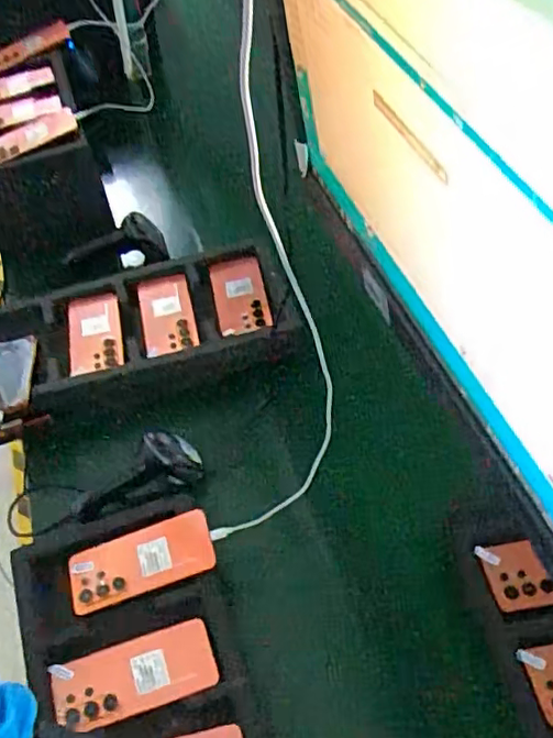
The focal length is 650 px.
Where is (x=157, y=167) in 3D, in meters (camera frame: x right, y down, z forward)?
(-0.248, -0.408, 1.411)

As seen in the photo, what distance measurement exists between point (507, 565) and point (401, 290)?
45.0 cm

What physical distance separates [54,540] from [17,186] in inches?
27.02

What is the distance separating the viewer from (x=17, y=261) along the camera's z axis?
120.9 centimetres

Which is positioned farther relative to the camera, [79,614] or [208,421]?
[208,421]

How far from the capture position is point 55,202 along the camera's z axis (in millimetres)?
1204

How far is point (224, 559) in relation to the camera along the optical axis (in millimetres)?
725

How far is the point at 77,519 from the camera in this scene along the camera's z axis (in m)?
0.808

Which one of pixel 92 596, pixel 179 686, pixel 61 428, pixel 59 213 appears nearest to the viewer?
pixel 179 686

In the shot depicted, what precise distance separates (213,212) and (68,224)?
13.14 inches

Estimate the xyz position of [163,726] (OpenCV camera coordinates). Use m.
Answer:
(-0.117, 0.366, 0.620)

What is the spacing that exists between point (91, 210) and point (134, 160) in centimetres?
23.2

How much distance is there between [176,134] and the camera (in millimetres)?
1351

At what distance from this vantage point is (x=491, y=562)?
0.725m

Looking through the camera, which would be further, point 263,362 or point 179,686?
point 263,362

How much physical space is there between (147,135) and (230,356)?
0.617m

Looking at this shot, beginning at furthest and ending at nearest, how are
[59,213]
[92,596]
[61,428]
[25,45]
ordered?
[25,45], [59,213], [61,428], [92,596]

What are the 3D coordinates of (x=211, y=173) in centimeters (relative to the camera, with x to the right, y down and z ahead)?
(-13.3, -38.8, 138.3)

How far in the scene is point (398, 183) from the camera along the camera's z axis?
483 mm

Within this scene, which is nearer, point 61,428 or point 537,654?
point 537,654

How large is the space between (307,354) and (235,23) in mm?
576

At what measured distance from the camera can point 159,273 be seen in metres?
1.122

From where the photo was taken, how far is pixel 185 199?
145.0 cm
